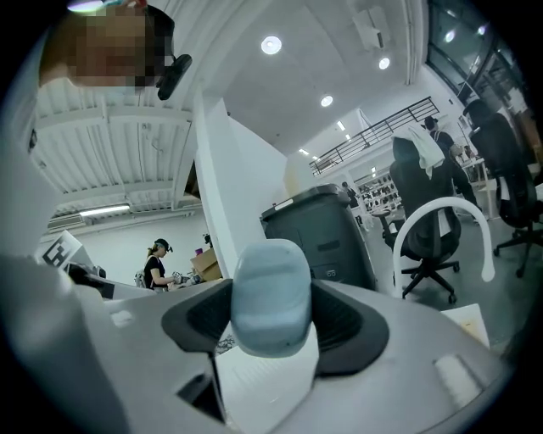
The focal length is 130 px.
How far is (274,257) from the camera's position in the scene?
3.29 inches

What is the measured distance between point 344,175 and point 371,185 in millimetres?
1169

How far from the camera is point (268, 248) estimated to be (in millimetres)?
87

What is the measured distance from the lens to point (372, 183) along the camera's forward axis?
436.0cm

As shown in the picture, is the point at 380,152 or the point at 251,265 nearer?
the point at 251,265

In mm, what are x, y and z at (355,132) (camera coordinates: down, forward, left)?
(-3596, 4314, -3616)

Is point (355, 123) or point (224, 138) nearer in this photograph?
point (224, 138)

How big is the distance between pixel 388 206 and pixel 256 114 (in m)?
6.21

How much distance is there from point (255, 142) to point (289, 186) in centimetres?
137.6

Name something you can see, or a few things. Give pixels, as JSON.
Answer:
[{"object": "person", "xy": [156, 266]}]

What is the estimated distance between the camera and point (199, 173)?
161.2cm

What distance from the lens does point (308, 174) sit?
176.5 centimetres

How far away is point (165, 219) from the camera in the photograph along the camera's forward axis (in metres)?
3.14

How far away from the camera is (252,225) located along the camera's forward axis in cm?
79.2

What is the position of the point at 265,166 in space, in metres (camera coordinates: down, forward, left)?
(-1.038, 2.552, 0.112)

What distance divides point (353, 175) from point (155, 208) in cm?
727.0

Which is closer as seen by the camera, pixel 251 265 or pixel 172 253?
pixel 251 265

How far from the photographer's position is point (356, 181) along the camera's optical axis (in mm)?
4696
